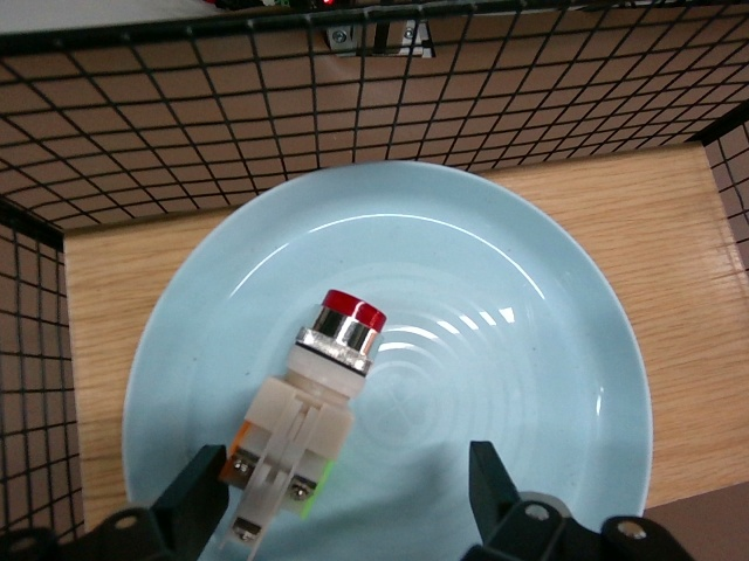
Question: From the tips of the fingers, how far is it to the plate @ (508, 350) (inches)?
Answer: 2.9 inches

